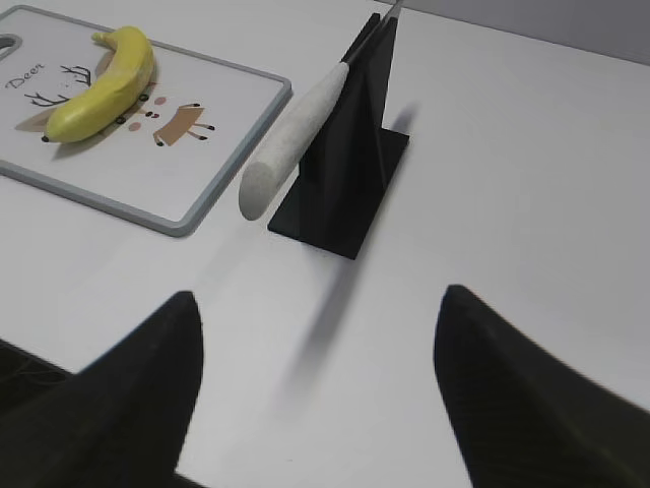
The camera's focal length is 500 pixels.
What's the along-axis gap between the gripper tips and the black stand at <350, 153>? Roughly is fine. Answer: 0.27 metres
Does the black stand at <350, 153> lie left or right of the jaws? Answer: Right
